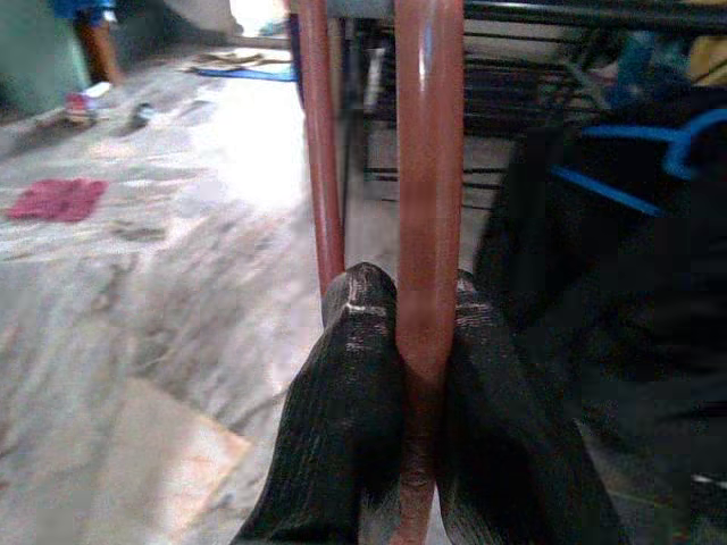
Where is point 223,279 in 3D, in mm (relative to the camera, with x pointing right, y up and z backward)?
(-389, -33, -1280)

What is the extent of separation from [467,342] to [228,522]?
92.0 cm

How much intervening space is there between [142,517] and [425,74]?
0.991m

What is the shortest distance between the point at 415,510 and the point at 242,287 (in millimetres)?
1232

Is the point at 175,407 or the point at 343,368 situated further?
the point at 175,407

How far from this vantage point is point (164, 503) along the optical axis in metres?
0.848

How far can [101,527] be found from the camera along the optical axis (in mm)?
818

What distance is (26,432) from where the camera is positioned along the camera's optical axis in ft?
3.081

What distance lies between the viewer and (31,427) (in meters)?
0.945

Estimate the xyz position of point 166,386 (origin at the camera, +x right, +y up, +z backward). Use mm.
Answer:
(-438, -264, -1025)

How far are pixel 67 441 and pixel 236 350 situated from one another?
374mm

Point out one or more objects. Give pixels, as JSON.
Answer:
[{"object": "reddish-pink plastic hanger", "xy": [431, 172]}, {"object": "blue hanger", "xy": [636, 172]}]

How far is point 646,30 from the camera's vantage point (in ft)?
1.068

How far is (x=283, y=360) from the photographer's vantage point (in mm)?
1088

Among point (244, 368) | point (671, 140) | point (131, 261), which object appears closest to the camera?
point (671, 140)

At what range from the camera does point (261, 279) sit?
4.216 ft

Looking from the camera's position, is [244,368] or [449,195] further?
[244,368]

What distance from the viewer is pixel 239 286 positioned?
126.3 centimetres
